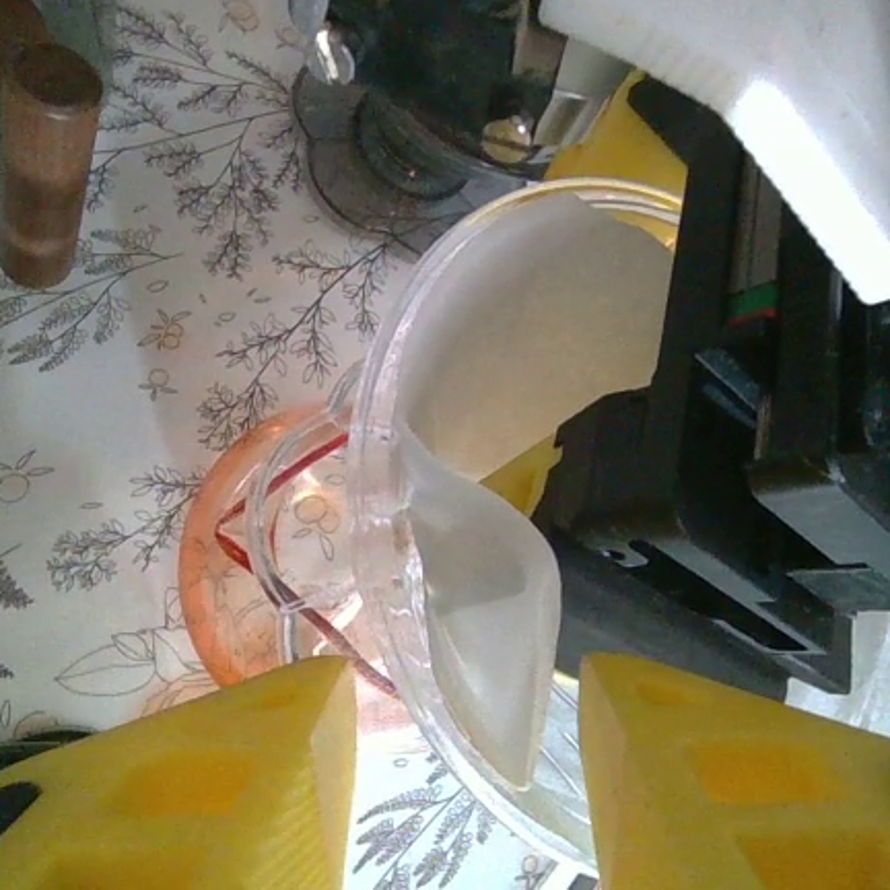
Looking through the camera, which side of the filter at (530,334) does the dripper at (375,427) sit on, left or right? Answer in JSON.
=> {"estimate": "left"}
Which direction, left or right from the camera's perspective, does the dripper at (375,427) travel if someone pushes it directly toward the filter at (530,334)? Answer in JSON.
=> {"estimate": "right"}
